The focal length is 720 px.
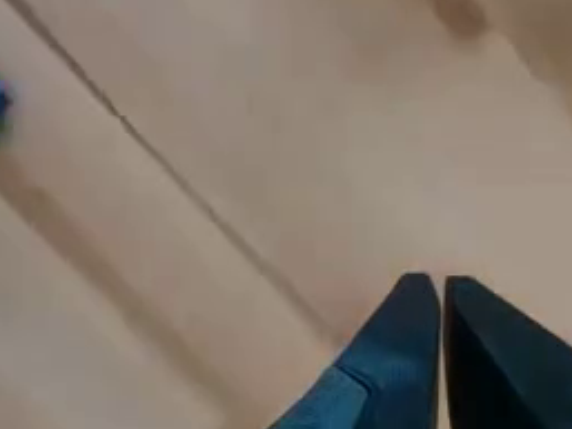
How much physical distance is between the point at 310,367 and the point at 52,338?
0.081 metres

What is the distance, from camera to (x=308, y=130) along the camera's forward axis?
0.592 feet

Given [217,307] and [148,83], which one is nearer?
[148,83]

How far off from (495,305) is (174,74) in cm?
11.6

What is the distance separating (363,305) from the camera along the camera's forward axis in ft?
0.652

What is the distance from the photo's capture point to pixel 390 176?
180 millimetres

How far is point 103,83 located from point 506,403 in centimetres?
14.6

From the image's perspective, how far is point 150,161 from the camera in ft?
0.644

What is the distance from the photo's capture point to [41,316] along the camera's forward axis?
0.231 m

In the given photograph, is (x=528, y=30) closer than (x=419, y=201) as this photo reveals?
Yes

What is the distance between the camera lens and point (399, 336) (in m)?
0.083

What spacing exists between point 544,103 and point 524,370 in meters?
0.104

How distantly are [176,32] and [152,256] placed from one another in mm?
65

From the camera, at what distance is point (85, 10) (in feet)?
0.598

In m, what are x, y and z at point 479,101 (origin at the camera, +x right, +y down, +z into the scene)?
(0.045, -0.027, 0.166)

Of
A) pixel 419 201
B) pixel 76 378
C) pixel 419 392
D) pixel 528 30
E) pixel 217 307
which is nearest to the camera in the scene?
pixel 419 392

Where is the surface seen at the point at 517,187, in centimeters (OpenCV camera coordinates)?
(5.7, -0.7, 17.2)

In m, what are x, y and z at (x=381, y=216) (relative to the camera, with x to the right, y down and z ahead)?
(0.025, 0.001, 0.186)

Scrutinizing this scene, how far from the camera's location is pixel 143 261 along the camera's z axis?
0.693 ft

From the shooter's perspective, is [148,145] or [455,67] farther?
[148,145]

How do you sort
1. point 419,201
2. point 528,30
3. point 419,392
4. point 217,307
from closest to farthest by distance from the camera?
point 419,392
point 528,30
point 419,201
point 217,307

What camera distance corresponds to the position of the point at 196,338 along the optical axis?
21.9cm

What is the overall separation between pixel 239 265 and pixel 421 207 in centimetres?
5.4
